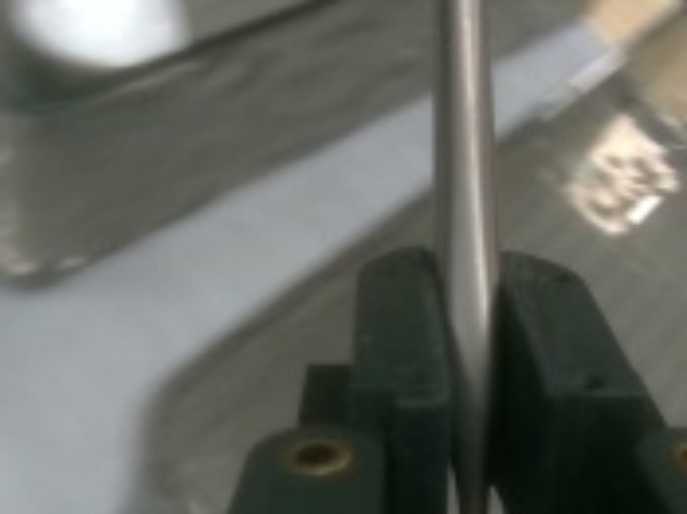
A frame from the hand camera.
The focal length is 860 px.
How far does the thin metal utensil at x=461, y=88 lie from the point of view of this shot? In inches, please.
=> 3.6 inches
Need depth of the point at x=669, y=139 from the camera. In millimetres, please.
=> 323 millimetres
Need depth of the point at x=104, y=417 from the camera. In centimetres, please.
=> 20.9 centimetres
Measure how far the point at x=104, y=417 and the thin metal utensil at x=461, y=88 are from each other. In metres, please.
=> 0.148 metres
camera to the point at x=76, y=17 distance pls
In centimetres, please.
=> 24.3 centimetres
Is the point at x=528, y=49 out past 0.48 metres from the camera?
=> nope
